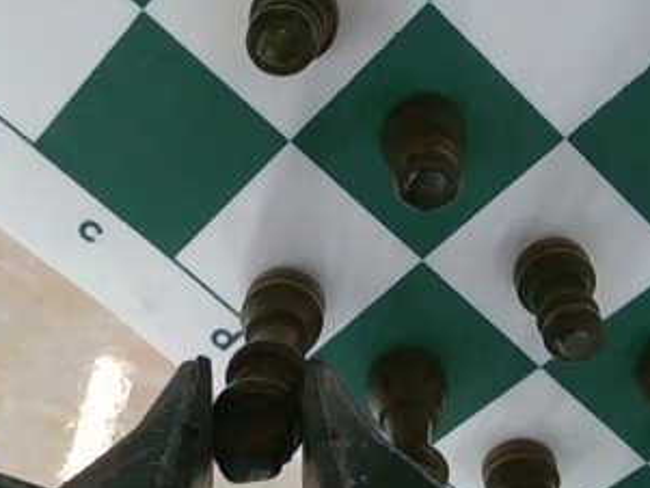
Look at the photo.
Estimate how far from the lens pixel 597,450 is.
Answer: Relative to the camera, pixel 597,450 sits at a depth of 0.20 meters.
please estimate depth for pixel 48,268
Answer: Pixel 48,268 is at a depth of 0.18 meters.
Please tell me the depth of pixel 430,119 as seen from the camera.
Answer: The distance from the camera to pixel 430,119 is 0.15 meters.
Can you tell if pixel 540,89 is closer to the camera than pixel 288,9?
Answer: No
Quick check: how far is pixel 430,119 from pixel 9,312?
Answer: Going straight from pixel 430,119 to pixel 9,312 covers 0.10 meters.
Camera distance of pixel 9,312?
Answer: From where the picture was taken, pixel 9,312 is about 0.19 meters away.
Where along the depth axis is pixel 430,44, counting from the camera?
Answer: From where the picture was taken, pixel 430,44 is about 0.16 meters away.
